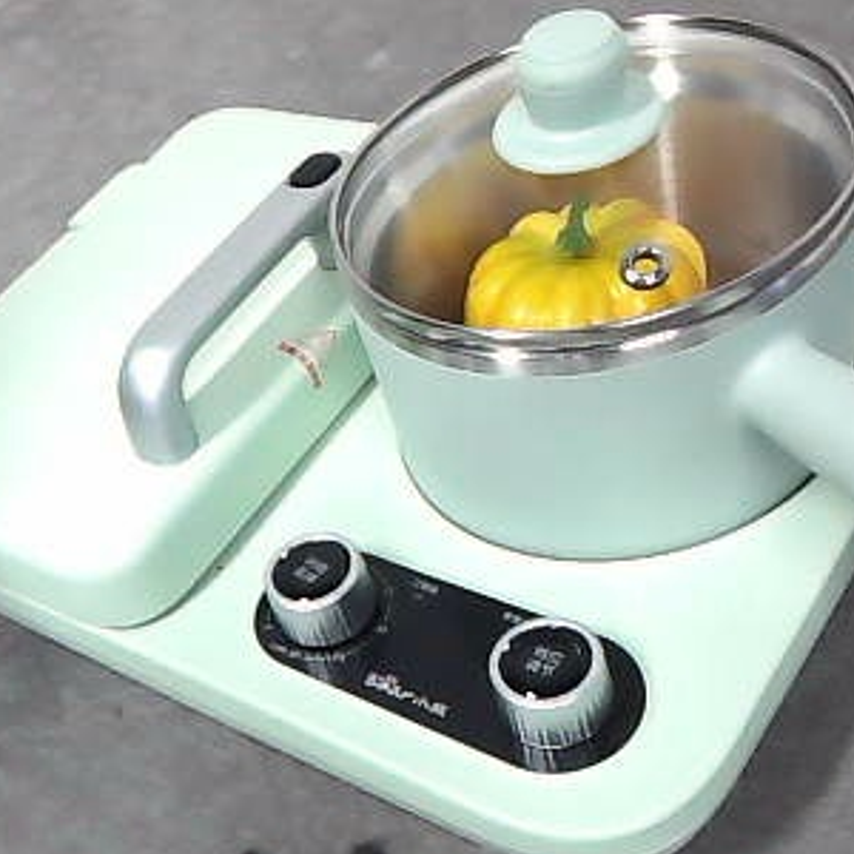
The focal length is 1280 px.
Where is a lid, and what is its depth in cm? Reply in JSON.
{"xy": [715, 120], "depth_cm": 40.1}
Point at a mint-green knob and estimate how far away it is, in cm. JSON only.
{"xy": [582, 112], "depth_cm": 35.9}
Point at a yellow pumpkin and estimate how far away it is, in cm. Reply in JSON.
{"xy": [562, 269], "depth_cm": 41.8}
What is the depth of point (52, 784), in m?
0.478
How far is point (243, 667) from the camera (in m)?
0.418
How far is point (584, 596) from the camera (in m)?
0.397
